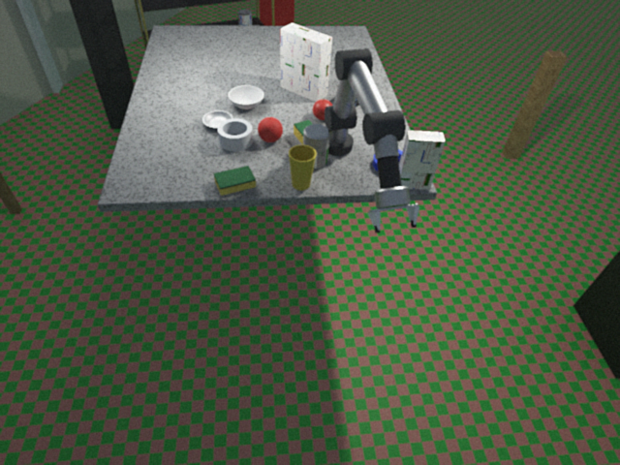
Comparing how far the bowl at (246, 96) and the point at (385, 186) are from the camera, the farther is the bowl at (246, 96).
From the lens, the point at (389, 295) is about two hundred sixteen centimetres away.
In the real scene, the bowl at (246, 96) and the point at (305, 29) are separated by twenty-nine centimetres, point to point.
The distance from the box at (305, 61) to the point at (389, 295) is one hundred sixteen centimetres.
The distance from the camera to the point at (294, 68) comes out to one hundred fifty-four centimetres.
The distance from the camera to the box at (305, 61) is one hundred fifty centimetres.
